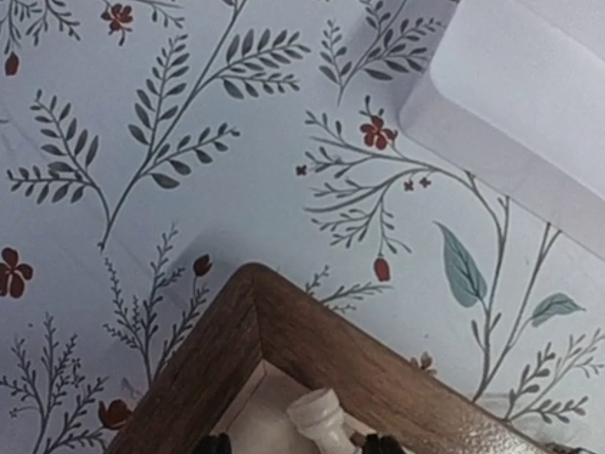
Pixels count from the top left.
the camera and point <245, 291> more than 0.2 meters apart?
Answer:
No
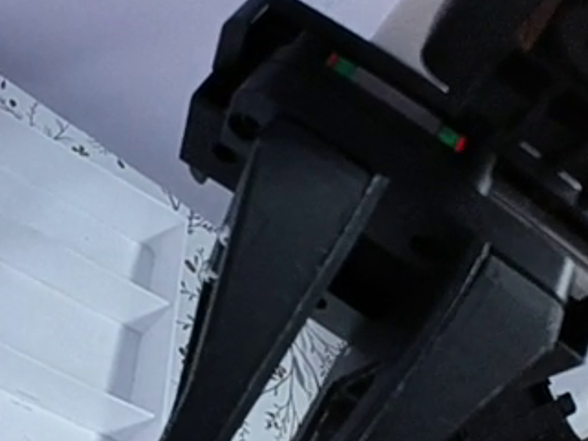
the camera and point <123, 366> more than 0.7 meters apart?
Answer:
No
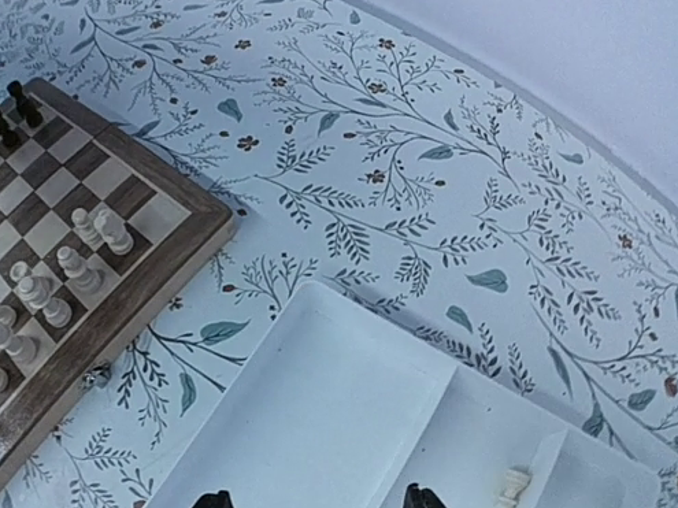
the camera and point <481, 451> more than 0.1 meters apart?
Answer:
Yes
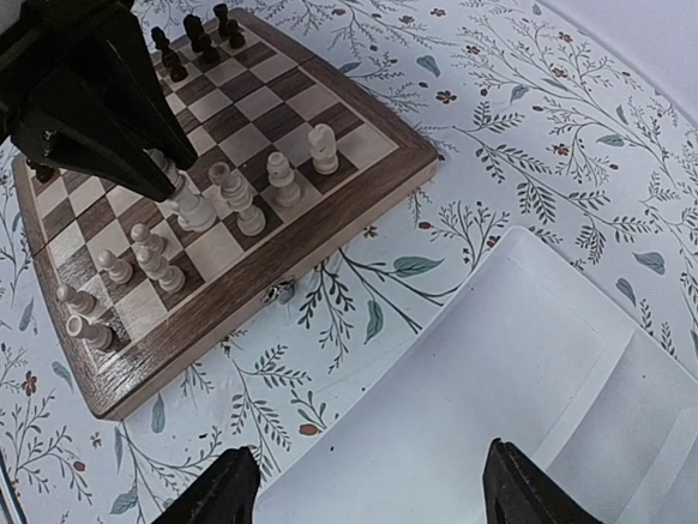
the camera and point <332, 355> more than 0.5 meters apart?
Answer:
No
